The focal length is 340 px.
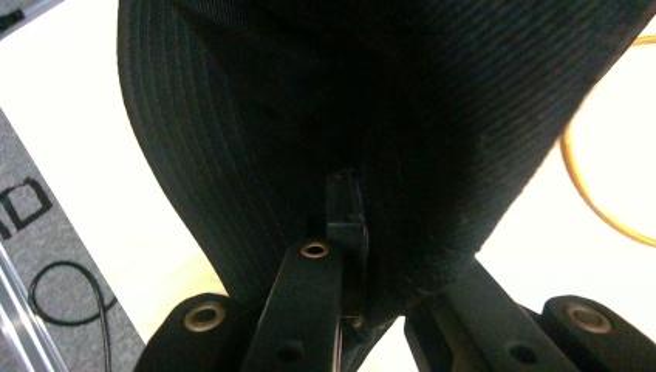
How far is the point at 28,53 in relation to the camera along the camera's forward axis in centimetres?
26.2

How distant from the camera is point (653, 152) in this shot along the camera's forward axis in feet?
0.78

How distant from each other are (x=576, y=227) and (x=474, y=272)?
218 millimetres

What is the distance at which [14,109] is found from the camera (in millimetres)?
256

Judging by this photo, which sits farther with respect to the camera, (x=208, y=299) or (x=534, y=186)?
(x=534, y=186)

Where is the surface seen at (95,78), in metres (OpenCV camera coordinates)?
(-0.179, -0.083, 0.256)

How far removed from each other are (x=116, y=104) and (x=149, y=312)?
155 mm

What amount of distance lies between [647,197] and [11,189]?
1240 millimetres

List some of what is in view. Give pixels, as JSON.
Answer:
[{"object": "cable", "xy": [67, 299]}, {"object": "hat", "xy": [433, 130]}]

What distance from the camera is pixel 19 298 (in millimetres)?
838

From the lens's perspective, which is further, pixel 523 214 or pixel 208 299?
pixel 523 214

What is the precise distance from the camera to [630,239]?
0.756ft

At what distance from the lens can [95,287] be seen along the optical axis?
83.9 cm

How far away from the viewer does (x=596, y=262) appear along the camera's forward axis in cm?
22.9

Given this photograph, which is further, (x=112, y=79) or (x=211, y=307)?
(x=112, y=79)

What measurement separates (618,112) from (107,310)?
1.03 meters

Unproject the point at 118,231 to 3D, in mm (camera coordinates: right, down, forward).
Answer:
(-152, 33, 241)

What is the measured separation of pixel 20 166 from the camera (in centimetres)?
88.6
